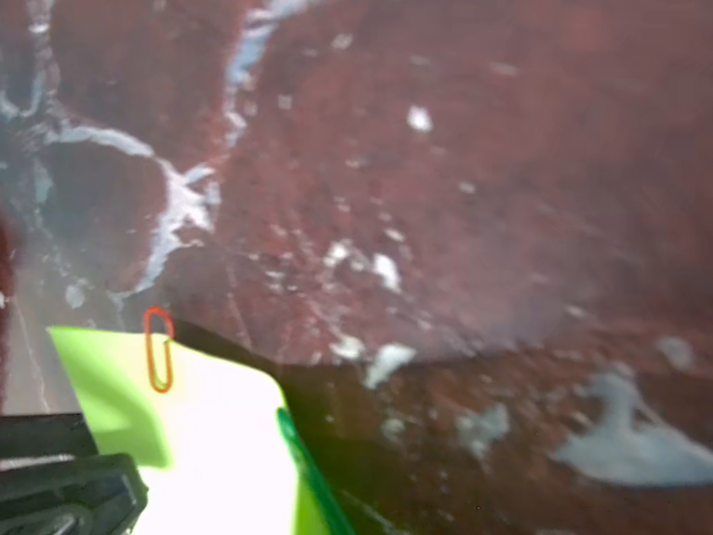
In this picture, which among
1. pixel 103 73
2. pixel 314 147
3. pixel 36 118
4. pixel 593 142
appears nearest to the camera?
pixel 593 142

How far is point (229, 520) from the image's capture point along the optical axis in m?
0.133

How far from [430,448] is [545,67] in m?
0.054

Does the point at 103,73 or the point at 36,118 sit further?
the point at 36,118

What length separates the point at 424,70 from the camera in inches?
2.90

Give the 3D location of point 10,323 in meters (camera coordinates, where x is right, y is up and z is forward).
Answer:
(-0.133, -0.020, 0.218)

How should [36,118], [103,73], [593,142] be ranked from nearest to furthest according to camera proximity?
[593,142]
[103,73]
[36,118]

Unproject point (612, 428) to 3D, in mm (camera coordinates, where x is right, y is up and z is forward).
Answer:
(31, -18, 68)

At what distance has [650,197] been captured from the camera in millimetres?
60

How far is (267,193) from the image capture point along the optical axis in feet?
0.329

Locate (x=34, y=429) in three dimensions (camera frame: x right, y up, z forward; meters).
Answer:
(-0.087, -0.041, 0.152)

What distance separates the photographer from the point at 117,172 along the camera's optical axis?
0.134 meters

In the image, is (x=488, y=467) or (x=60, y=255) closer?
(x=488, y=467)

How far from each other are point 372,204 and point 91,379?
0.115 meters

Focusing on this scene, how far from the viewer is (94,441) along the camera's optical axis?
163mm

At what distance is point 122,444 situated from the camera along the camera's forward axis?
0.527 feet

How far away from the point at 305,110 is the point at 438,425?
0.163 ft

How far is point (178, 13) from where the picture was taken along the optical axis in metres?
0.105

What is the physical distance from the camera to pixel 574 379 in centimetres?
7.0

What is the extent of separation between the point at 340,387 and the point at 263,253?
27 millimetres

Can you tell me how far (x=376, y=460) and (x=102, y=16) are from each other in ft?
0.333

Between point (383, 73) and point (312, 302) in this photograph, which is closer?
point (383, 73)

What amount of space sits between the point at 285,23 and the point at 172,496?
11.6 centimetres
